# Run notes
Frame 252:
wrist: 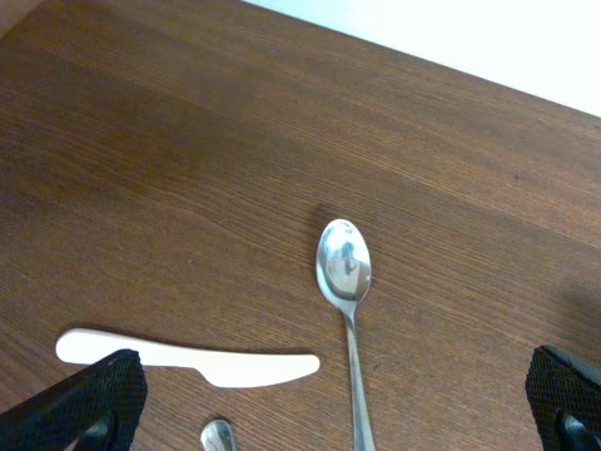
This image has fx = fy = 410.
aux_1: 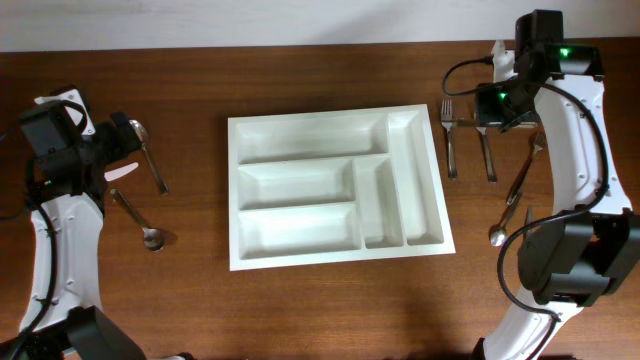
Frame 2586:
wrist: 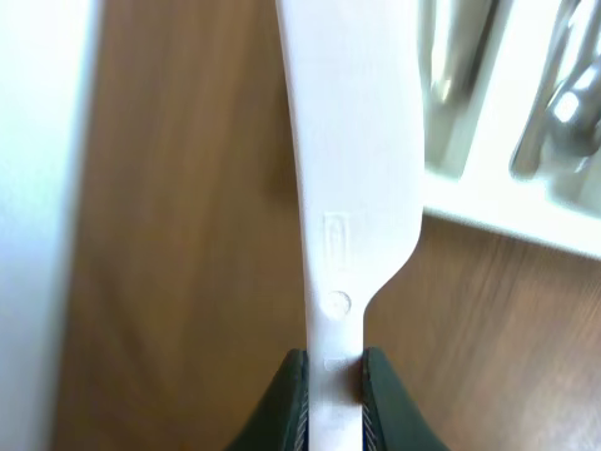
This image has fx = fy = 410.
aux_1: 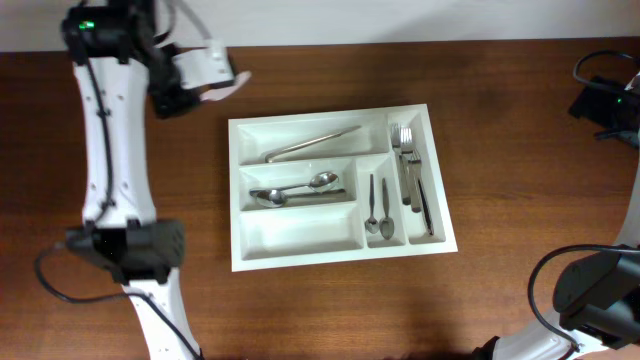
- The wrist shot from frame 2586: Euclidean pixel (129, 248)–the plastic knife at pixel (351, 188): 40.1cm.
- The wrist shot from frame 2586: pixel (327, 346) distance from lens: 9.0cm.
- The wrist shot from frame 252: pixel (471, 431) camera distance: 25.8cm.
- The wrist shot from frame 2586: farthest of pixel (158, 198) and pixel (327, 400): Pixel (158, 198).
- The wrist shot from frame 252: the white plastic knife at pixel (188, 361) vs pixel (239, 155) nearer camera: The white plastic knife at pixel (188, 361).
